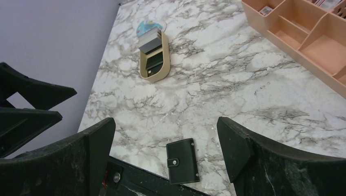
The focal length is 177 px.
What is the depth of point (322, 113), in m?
0.33
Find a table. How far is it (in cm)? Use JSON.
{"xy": [228, 93], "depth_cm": 44.7}
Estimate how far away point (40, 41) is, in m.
0.68
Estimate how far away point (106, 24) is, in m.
0.90
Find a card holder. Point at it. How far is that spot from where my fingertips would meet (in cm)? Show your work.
Where the fingertips would meet: at (166, 121), depth ≈ 14.9 cm
Card holder: at (182, 161), depth ≈ 44.1 cm
Ahead = object depth − fingertip depth = 44.1 − 14.9 = 29.2 cm
Right of the fingertips ≈ 2.6 cm
Down from the fingertips ≈ 13.6 cm
Straight-line distance = √(ahead² + right² + down²) = √(29.2² + 2.6² + 13.6²) = 32.3 cm
